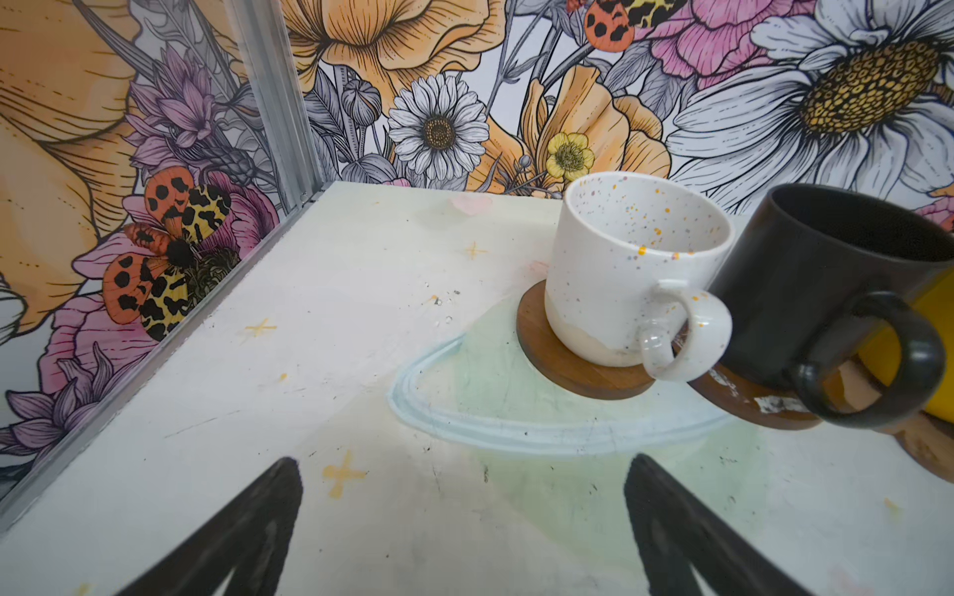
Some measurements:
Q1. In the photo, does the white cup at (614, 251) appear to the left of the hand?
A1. nope

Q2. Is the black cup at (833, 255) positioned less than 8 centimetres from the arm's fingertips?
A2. nope

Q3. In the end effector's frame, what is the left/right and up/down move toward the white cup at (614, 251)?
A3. right 7.5 centimetres and up 2.9 centimetres

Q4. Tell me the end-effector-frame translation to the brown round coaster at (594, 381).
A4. right 8.6 centimetres, down 6.1 centimetres and forward 10.6 centimetres

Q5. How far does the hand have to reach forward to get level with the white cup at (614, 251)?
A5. 9.2 centimetres

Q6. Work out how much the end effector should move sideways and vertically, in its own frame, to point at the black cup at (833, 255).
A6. right 18.5 centimetres and up 2.6 centimetres

